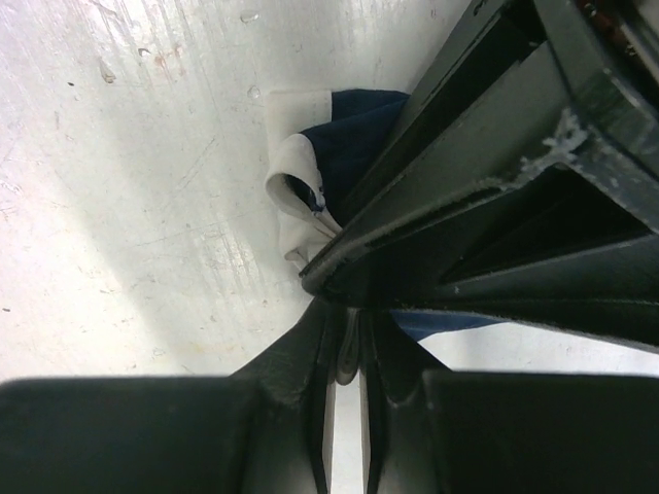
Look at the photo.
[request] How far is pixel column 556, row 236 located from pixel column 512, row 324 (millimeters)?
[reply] 99 millimetres.
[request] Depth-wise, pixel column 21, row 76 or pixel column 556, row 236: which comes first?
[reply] Pixel column 556, row 236.
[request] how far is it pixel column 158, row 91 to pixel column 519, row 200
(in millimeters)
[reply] 91 millimetres.
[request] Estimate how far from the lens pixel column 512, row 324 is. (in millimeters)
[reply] 170 millimetres.
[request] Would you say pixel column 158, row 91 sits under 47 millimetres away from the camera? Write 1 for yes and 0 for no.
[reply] 0
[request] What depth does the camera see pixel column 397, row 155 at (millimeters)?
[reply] 109 millimetres.
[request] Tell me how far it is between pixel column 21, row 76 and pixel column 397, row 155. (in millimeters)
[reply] 92 millimetres.
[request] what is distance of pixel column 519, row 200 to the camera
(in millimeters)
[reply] 79 millimetres.
